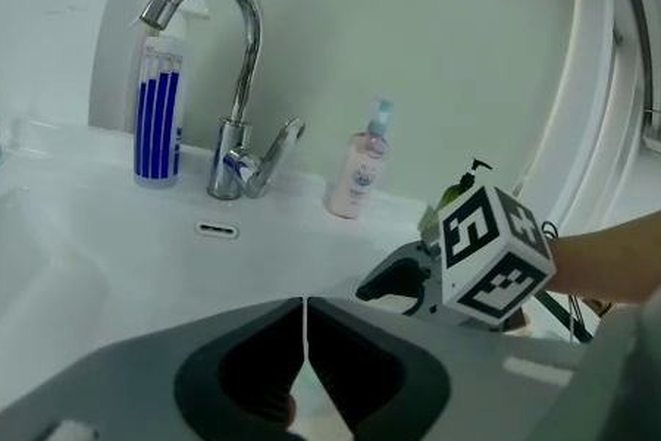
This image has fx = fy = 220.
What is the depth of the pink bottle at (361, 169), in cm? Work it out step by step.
Physical size ≈ 19.0 cm
Edges: (344, 216), (387, 100)
Apparent size = √((387 − 344)² + (216 − 100)²) = 124 px
Depth = focal length × physical size / apparent size = 220 × 19.0 / 124 = 33.7 cm
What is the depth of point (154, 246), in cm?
24.2
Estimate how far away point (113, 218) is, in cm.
22.4
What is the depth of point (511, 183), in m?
0.733
